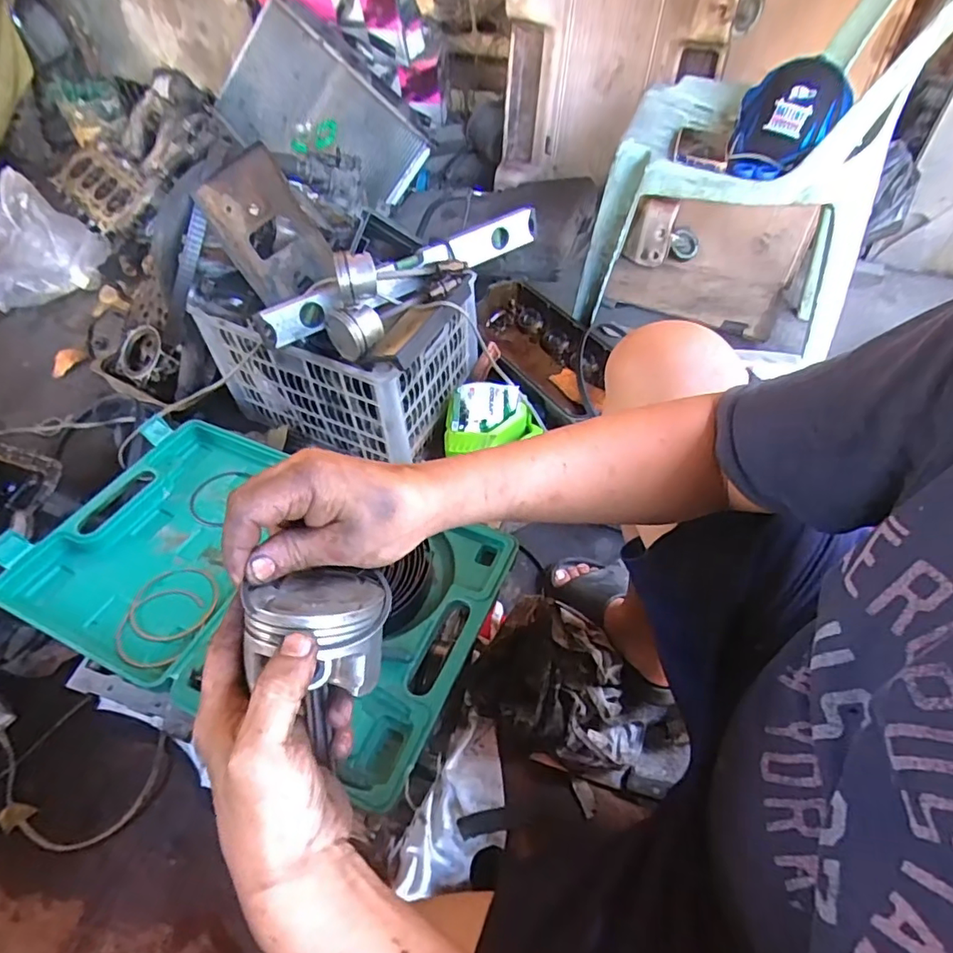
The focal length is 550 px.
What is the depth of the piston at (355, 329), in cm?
80.8
